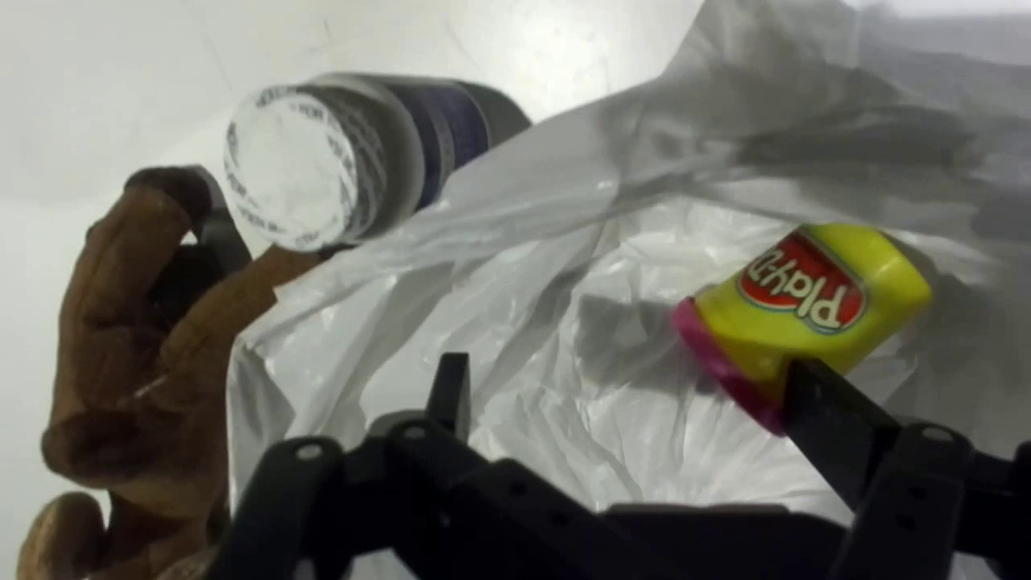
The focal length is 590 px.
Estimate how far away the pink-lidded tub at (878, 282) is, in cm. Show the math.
True size ~ 3.7 cm
Opposite edges: (763, 253), (857, 363)
Apparent size = sqrt((857 - 763)**2 + (363 - 253)**2) = 145 px
Depth = focal length * true size / apparent size = 590 * 3.7 / 145 = 15.1 cm
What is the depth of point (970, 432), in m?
0.182
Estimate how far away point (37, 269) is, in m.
0.321
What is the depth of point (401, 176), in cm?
15.4
